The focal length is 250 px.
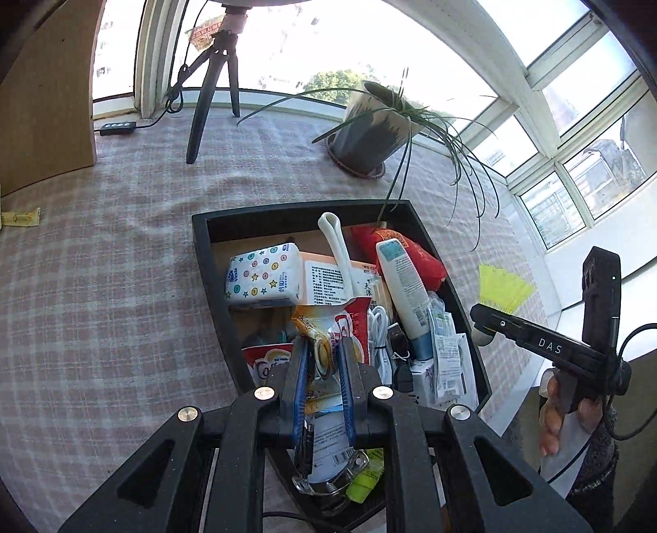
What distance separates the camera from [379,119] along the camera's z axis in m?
0.317

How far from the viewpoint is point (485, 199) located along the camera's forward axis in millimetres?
752

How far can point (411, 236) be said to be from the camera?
0.387m

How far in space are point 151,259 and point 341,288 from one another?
208mm

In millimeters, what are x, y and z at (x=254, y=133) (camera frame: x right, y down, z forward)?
(-118, -245, 365)

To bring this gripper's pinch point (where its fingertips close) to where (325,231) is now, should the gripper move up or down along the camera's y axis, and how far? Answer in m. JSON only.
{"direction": "up", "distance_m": 0.086}

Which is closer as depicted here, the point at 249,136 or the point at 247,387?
the point at 247,387

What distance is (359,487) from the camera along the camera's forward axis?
0.190 m

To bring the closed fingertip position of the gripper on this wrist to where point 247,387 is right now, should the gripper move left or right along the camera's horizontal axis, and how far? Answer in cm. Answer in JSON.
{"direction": "left", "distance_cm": 6.1}

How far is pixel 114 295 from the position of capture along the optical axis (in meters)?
0.193

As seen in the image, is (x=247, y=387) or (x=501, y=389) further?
(x=501, y=389)

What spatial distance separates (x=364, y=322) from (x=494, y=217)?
84.0cm

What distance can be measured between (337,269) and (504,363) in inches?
18.29

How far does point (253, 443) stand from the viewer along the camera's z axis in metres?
0.053

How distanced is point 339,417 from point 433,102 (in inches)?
29.43

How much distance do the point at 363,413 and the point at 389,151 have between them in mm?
414

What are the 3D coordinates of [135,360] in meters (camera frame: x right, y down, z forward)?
(-0.182, 0.079, 0.183)

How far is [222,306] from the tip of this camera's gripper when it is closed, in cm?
11.1

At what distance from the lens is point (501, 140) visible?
0.730m

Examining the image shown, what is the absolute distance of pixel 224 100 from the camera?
0.352m

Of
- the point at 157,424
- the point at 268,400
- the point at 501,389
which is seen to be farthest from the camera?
the point at 501,389

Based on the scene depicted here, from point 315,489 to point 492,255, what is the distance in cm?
68.0

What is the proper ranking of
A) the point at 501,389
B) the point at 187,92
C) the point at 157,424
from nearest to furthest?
the point at 157,424
the point at 187,92
the point at 501,389

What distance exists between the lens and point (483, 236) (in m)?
0.596

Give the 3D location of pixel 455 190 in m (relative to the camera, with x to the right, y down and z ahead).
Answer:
(0.374, -0.251, 0.624)

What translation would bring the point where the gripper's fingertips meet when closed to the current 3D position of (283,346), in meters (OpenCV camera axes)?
(-0.036, 0.025, 0.082)
